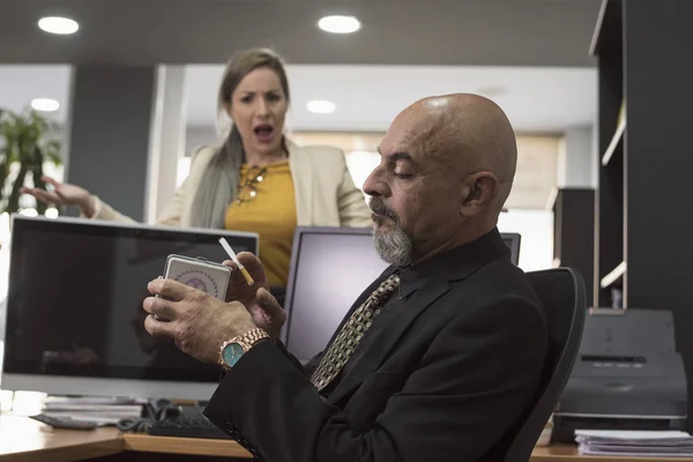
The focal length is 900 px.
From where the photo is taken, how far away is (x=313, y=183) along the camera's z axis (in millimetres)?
2334

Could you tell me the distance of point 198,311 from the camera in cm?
120

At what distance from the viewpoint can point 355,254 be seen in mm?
1986

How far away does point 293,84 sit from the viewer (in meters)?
7.04

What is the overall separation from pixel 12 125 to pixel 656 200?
16.8 feet

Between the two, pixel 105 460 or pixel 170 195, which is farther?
pixel 170 195

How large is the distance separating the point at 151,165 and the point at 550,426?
13.2ft

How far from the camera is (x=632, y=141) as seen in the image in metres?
2.32

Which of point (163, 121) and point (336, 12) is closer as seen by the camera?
point (336, 12)

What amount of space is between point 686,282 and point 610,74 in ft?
3.71

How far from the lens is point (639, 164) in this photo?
7.55 feet

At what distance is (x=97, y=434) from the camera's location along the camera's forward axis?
168 cm

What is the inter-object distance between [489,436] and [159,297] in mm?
474

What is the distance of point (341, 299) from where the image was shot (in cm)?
197

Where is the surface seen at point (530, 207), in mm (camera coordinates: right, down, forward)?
(1622, -208, 7934)

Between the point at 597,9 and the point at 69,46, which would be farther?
the point at 69,46

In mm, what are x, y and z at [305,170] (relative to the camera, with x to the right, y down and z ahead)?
(-108, -160, 2371)

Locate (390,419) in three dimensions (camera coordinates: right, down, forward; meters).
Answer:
(0.05, 0.23, 1.09)

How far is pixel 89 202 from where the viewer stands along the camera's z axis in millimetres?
2297

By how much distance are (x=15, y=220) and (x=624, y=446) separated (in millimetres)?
1344

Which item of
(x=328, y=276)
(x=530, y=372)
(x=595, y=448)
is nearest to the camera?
(x=530, y=372)

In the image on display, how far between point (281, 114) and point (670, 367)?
3.96ft

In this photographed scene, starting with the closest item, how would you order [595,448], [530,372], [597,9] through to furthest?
1. [530,372]
2. [595,448]
3. [597,9]
